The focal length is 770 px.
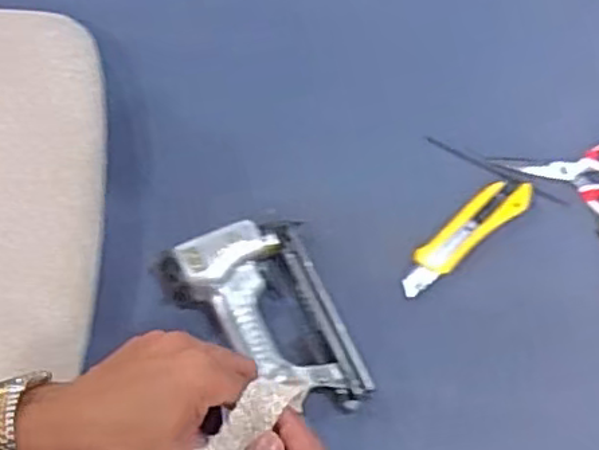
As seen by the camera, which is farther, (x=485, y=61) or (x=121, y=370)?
(x=485, y=61)

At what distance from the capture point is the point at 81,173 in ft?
2.324

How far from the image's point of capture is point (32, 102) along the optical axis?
728 mm

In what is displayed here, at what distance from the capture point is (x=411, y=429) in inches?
27.58

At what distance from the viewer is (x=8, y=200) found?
0.675 metres

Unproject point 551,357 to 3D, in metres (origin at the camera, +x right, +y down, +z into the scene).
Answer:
(0.235, 0.124, 0.734)

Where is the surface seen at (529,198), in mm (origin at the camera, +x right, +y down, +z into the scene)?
(231, -27, 786)

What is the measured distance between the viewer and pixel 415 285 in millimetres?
744

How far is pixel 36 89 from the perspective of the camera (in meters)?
0.736

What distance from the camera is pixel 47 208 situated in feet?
2.236

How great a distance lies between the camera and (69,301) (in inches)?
26.07

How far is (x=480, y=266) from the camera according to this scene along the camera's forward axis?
2.476 feet

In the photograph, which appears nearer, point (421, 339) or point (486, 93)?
point (421, 339)

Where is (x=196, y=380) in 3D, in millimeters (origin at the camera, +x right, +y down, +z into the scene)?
(-55, 84, 413)

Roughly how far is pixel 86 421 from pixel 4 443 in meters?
0.044

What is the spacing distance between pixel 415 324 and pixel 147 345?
1.157ft

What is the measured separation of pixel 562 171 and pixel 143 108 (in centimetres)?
47.4

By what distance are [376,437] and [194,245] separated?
23.8cm

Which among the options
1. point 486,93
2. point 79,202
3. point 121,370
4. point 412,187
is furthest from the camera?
point 486,93

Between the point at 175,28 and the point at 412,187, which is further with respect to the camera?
the point at 175,28

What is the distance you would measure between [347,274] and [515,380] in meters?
0.182

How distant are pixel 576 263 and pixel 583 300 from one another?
0.036 m

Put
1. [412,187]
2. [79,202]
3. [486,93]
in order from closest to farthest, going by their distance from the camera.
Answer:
[79,202] → [412,187] → [486,93]
